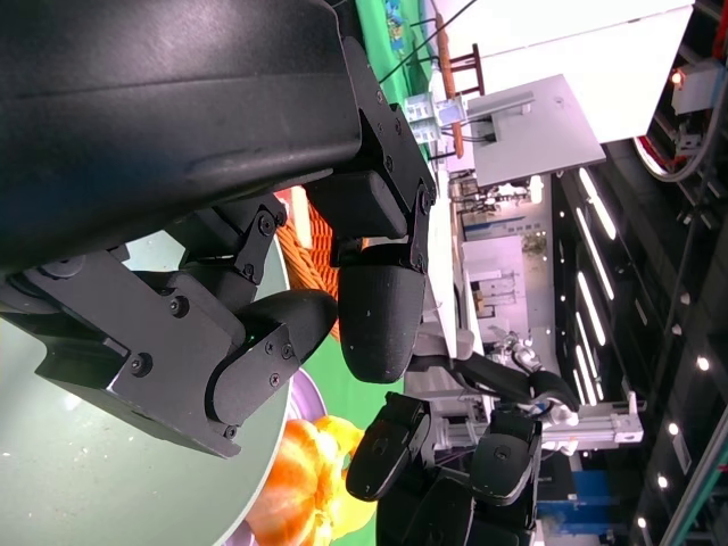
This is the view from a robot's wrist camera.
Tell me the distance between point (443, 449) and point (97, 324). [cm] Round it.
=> Around 285 cm, point to point.
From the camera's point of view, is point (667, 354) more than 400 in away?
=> no
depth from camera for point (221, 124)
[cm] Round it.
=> That's 7 cm.
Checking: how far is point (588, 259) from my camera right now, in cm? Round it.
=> I'd estimate 599 cm.
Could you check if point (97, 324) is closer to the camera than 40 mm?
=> no
